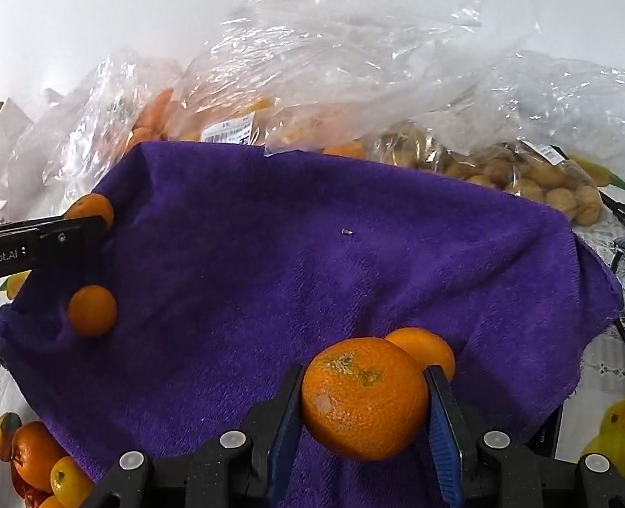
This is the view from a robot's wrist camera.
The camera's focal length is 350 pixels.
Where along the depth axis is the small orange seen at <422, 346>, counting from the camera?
12.3cm.
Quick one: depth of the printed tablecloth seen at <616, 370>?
12.0cm.
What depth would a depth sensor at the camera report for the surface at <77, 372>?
17.4cm.
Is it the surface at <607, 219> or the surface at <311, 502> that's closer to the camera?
The surface at <311, 502>.
